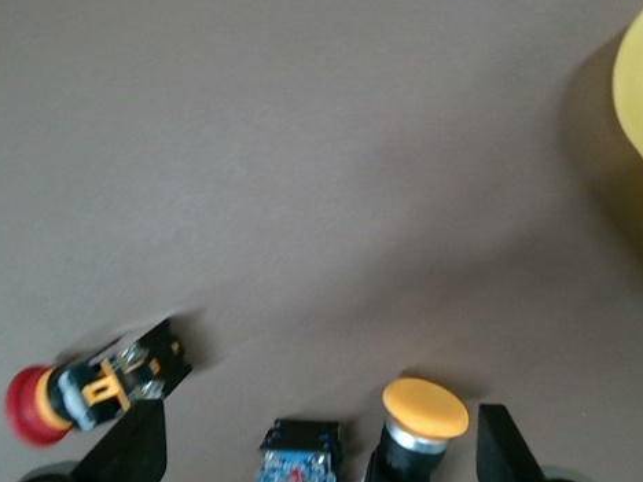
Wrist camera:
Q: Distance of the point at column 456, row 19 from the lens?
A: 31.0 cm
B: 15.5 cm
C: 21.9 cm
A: C: 21.9 cm
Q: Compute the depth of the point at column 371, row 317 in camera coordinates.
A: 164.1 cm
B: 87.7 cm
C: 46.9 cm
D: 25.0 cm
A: D: 25.0 cm
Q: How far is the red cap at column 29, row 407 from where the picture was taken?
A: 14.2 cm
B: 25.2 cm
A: B: 25.2 cm
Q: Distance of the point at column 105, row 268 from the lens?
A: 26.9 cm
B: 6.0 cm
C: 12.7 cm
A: A: 26.9 cm
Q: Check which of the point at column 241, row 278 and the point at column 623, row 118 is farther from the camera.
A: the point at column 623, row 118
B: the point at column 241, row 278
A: B: the point at column 241, row 278
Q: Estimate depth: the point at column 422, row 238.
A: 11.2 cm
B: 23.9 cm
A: B: 23.9 cm
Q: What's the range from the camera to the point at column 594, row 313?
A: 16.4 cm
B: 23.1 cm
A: B: 23.1 cm
